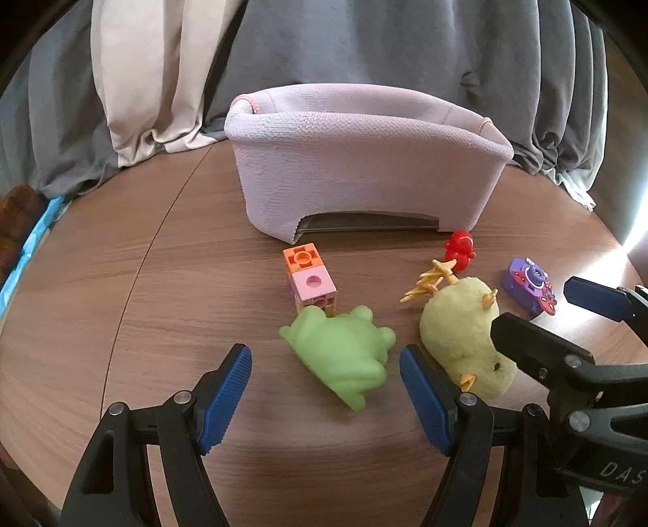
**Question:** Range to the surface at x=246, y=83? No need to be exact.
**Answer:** 12 inches

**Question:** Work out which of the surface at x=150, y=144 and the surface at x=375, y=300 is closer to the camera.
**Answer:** the surface at x=375, y=300

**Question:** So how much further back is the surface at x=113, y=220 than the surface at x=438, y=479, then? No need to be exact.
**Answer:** 6 inches

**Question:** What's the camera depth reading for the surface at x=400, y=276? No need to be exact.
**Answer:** 8 inches

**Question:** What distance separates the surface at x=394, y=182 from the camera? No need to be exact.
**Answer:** 7 inches

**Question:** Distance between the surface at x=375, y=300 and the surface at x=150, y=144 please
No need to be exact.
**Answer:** 21 inches

